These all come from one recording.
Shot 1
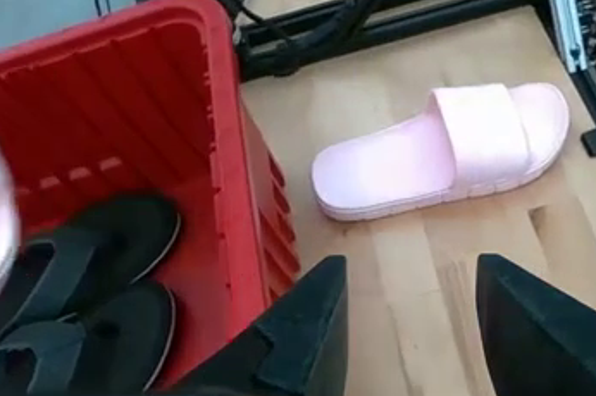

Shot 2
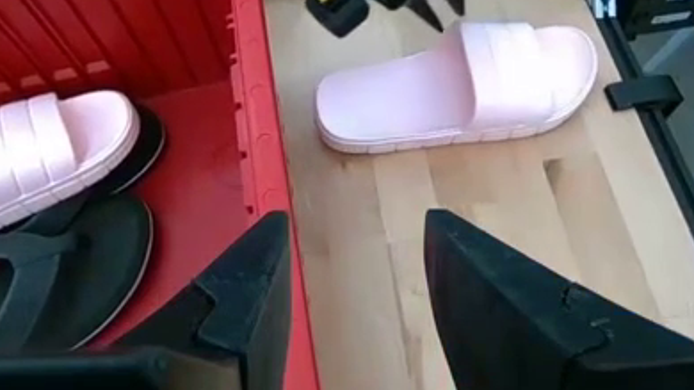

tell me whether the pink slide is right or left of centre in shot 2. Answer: Right
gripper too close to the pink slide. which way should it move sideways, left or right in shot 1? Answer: Left
